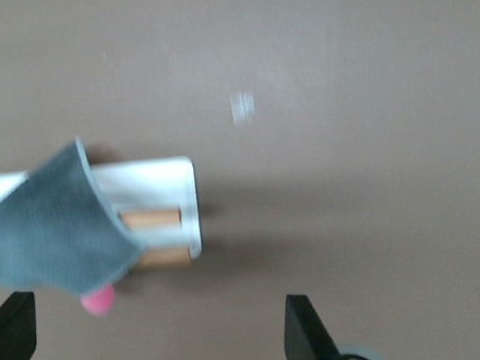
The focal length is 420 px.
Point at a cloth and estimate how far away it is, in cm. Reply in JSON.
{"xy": [56, 235], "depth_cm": 33.8}
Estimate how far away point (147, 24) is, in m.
0.460
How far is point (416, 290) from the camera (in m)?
0.443
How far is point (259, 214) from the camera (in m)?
0.457
